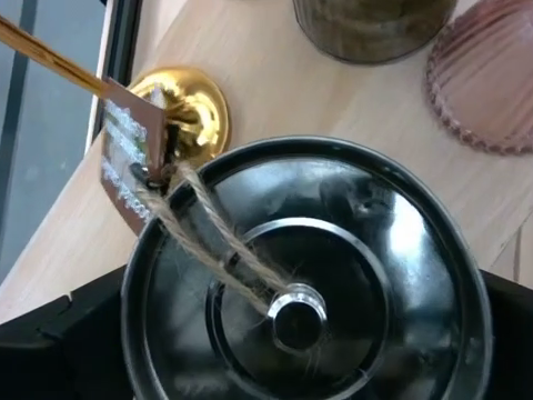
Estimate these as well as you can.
Is the lid at column 373, row 331 less than 62 millimetres away from the gripper tips or not? True or false?
Answer: True
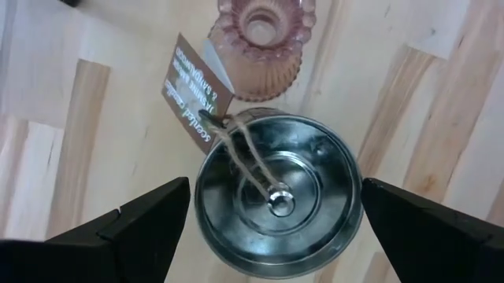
Is the lid at column 279, row 237 less than 10 millimetres away from the gripper tips or not? True or false?
Answer: False
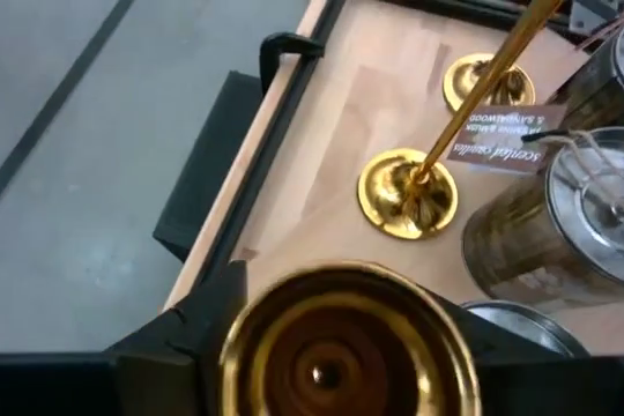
Is the tin at column 549, row 244 less than 300 millimetres away from the gripper tips or not? True or false?
Answer: True
